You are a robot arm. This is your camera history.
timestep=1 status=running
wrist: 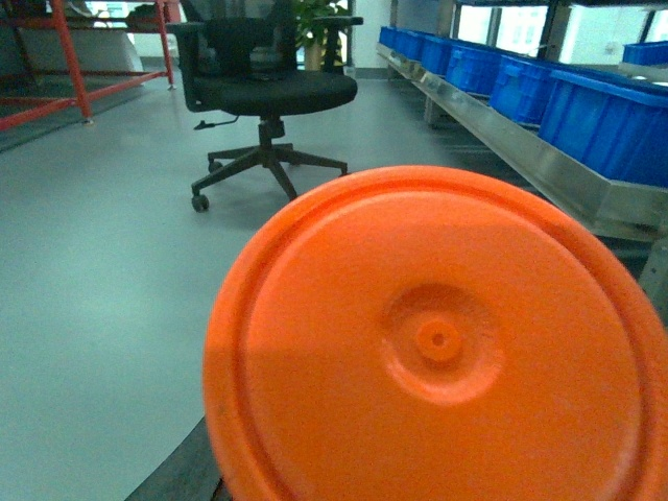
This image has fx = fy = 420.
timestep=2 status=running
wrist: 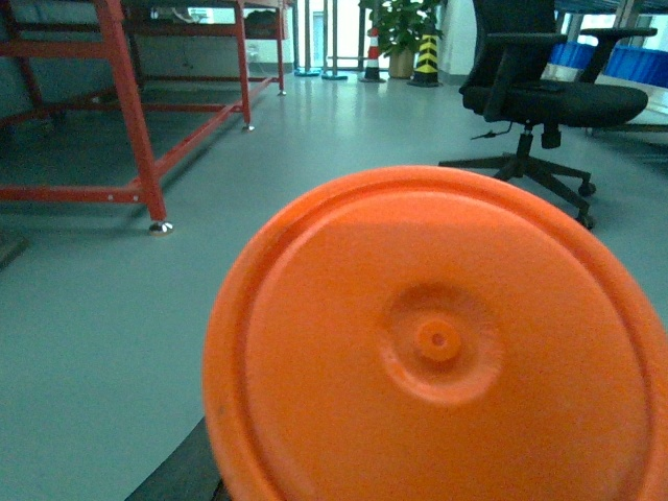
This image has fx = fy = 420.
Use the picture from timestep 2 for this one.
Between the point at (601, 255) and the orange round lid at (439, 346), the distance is 31 mm.
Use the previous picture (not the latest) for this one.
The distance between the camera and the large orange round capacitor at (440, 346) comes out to 76 mm.
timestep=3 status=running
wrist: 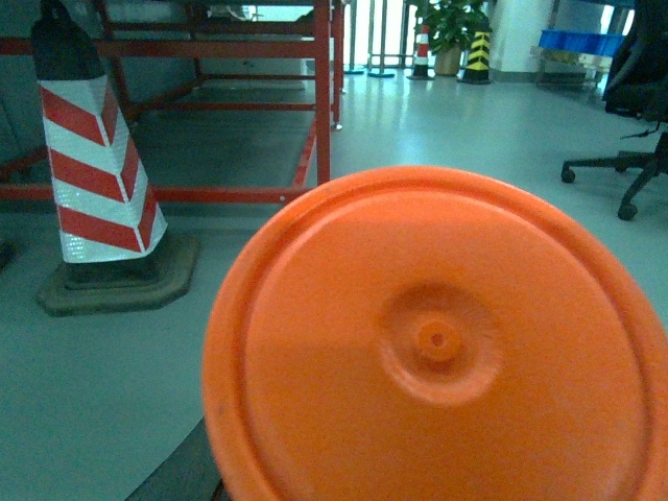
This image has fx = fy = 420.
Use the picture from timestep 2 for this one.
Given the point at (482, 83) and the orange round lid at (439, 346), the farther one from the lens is the point at (482, 83).
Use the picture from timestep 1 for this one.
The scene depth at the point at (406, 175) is 79 mm.
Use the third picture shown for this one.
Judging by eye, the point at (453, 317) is 71 mm from the camera.
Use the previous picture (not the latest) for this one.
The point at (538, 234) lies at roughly 69 mm from the camera.
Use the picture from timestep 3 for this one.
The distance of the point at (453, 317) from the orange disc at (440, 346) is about 6 mm.
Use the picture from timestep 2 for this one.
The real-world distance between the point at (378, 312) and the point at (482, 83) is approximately 1730 mm.
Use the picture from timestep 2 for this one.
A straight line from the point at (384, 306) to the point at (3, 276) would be 1473 mm long.
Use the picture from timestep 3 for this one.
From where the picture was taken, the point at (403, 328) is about 71 mm away.
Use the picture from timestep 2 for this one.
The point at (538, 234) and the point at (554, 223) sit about 3 mm from each other.
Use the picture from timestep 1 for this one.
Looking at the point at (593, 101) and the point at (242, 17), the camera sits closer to the point at (593, 101).
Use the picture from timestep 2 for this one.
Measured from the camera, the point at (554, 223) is 69 mm away.
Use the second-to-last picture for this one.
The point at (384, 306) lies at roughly 72 mm from the camera.
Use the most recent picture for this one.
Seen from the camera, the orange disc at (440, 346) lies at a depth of 68 mm.
